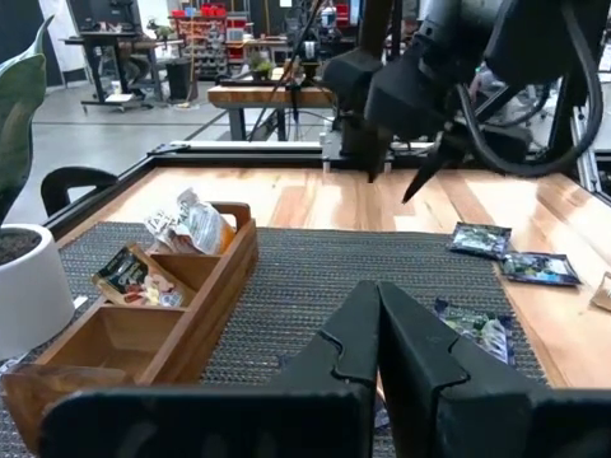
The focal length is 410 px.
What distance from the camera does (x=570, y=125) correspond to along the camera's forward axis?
0.66 m

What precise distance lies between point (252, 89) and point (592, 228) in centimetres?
141.8

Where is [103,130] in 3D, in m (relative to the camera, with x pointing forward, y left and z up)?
(3.720, 1.722, 0.848)

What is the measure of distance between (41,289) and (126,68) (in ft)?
14.74

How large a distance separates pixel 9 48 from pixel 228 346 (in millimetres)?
4828

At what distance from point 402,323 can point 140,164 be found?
75.4 centimetres

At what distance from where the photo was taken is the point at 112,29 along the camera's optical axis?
159.36 inches

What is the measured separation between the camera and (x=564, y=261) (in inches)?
16.47

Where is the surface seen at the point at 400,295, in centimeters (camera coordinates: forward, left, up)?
(9.1, -2.1, -1.5)

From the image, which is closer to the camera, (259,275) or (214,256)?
(214,256)

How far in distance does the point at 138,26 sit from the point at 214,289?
4.43 m

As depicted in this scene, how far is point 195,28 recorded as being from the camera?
4004 millimetres

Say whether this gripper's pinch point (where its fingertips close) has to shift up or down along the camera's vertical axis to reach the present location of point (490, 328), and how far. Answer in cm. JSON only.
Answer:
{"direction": "down", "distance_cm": 6.4}

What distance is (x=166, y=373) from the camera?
26.5cm

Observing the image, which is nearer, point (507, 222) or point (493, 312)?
point (493, 312)

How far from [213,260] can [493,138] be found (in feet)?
0.85

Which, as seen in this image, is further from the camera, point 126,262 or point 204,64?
point 204,64

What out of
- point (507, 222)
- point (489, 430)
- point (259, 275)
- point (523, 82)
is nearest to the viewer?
point (489, 430)

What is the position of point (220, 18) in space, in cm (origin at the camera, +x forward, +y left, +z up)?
(393.4, 77.8, 196.2)

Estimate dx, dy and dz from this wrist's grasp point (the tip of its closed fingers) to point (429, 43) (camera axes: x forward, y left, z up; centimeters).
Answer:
(19.6, -7.3, 16.0)

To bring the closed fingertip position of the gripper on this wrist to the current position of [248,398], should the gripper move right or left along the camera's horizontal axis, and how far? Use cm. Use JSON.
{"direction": "left", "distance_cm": 2.5}

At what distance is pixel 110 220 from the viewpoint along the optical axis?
577 millimetres

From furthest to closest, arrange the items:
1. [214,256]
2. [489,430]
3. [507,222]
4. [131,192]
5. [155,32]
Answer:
[155,32], [131,192], [507,222], [214,256], [489,430]

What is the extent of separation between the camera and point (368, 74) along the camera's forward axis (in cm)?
35.8

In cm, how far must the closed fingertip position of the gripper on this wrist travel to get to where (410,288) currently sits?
30.3

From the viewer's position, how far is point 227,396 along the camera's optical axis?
0.03 meters

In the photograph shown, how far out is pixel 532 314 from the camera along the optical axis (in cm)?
34.7
